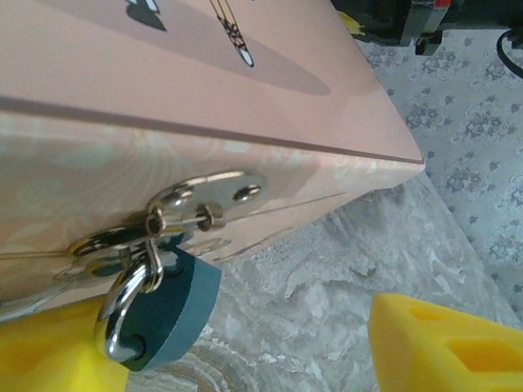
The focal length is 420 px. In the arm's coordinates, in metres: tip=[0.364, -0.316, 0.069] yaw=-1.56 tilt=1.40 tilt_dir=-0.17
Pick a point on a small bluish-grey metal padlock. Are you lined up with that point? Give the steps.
Small bluish-grey metal padlock: pixel (175, 312)
Where the gripper would land if it went straight down: (122, 380)
Error right in the image ≈ -0.025 m, ignoring height (the point only appears right of the landing spot because of the viewpoint)
Error up in the image ≈ -0.013 m, ignoring height (the point only appears above the landing spot because of the viewpoint)
Image right, in the arm's axes = (cos(yaw), sin(yaw)) = (cos(-1.56), sin(-1.56)) = (0.011, -1.000)
Image up, in the arm's axes = (-sin(yaw), cos(yaw)) = (1.000, 0.011)
Move = error right × image right + error up × image up = -0.025 × (0.011, -1.000) + (-0.013) × (1.000, 0.011) = (-0.013, 0.025) m
Goal = tip + move = (0.364, -0.316) + (-0.013, 0.025) = (0.351, -0.291) m
Distance to move = √((-0.013)² + 0.025²) = 0.028 m
Lined up (within 0.02 m)? 0.028 ≥ 0.02, so no
